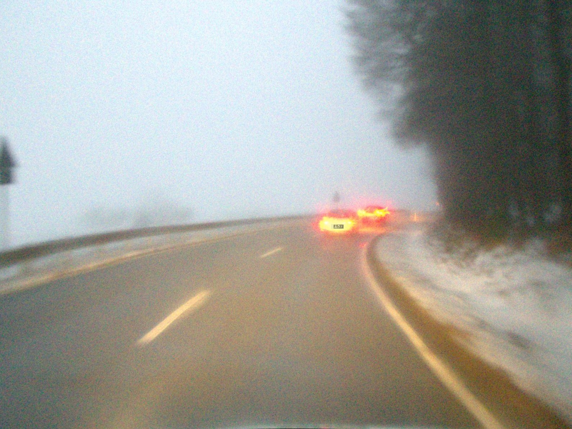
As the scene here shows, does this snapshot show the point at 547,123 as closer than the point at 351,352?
No

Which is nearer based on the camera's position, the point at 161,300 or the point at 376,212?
the point at 161,300

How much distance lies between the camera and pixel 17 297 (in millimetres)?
9767

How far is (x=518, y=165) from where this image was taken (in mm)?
20089

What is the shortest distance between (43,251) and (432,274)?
9.77m

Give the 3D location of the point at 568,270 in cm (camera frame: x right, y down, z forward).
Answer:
(606, 113, 1231)

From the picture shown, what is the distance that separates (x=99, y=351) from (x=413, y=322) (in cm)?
420

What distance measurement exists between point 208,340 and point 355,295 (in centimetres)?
434

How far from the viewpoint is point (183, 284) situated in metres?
11.7

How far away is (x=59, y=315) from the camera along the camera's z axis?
26.9 feet

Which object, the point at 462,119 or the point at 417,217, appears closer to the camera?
the point at 462,119

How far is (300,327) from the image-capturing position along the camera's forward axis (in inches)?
301

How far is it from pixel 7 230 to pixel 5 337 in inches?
260

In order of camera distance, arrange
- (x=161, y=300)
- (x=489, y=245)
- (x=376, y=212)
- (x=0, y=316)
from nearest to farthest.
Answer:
(x=0, y=316), (x=161, y=300), (x=489, y=245), (x=376, y=212)

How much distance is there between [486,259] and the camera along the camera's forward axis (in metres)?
15.7

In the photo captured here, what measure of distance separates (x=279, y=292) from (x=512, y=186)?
1151cm

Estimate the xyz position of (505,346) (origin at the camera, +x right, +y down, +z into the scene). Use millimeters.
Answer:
(2529, 1456, 6633)

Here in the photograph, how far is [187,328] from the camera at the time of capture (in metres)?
7.48

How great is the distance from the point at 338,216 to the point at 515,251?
14.6 m

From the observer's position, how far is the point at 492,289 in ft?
40.7

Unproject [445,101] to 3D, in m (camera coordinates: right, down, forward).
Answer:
(5.97, -4.01, 21.45)

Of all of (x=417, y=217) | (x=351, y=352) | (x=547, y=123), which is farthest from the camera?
(x=417, y=217)

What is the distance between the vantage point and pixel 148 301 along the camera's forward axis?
941 centimetres
